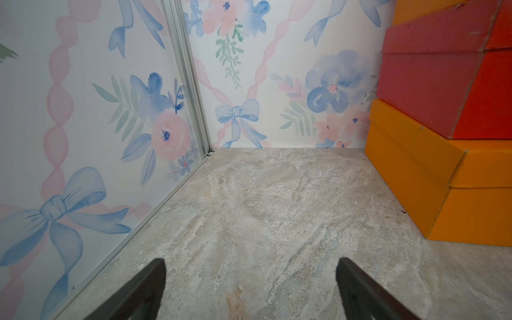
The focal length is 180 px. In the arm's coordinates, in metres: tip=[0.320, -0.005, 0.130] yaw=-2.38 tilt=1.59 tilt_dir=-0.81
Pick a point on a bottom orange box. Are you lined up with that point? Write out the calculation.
Bottom orange box: pixel (448, 179)
Going straight down, the gripper lands: below the image
Gap right in the image: about 0.205 m
Gap up in the image: about 0.100 m
Image right, in the arm's axes = (cos(yaw), sin(yaw)) = (cos(-2.38), sin(-2.38)) = (-0.724, -0.690)
Image up, in the arm's axes = (-sin(yaw), cos(yaw)) = (0.690, -0.724)
Move = gap right * image right + gap up * image up = 0.205 * (-0.724, -0.690) + 0.100 * (0.690, -0.724) = (-0.079, -0.214) m
New position = tip + move = (0.320, -0.005) + (-0.079, -0.214) = (0.241, -0.219) m
Distance to move = sqrt((-0.079)^2 + (-0.214)^2) = 0.228 m
Lined up (within 0.02 m)? 0.228 >= 0.02, so no
